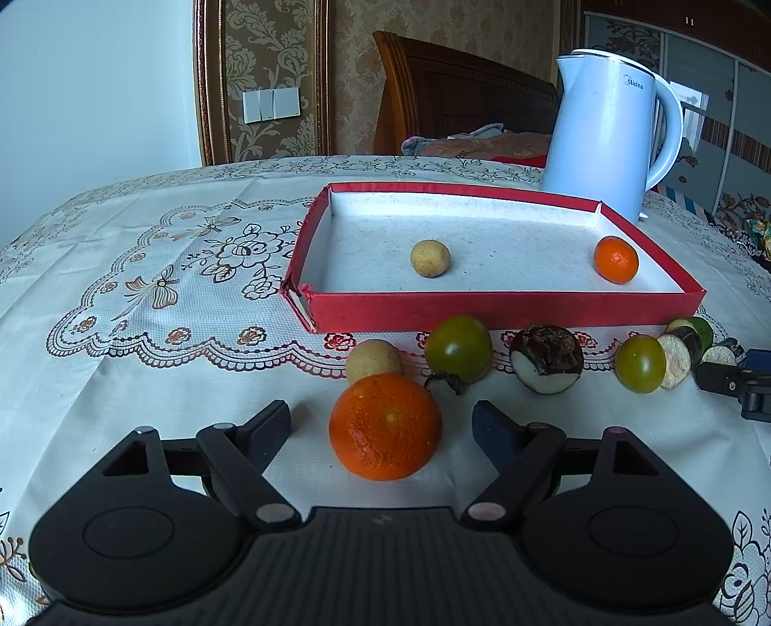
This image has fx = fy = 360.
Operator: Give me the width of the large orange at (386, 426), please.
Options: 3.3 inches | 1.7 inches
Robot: 1.7 inches
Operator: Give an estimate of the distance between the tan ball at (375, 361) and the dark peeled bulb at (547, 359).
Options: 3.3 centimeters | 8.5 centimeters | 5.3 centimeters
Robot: 8.5 centimeters
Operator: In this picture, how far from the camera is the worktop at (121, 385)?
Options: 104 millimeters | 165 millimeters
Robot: 165 millimeters
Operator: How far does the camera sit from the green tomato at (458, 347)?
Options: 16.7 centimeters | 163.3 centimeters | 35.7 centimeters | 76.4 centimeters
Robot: 16.7 centimeters
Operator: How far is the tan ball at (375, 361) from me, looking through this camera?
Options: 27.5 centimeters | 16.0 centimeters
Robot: 16.0 centimeters
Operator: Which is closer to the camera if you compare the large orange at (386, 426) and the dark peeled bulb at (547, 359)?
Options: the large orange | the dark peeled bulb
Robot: the large orange
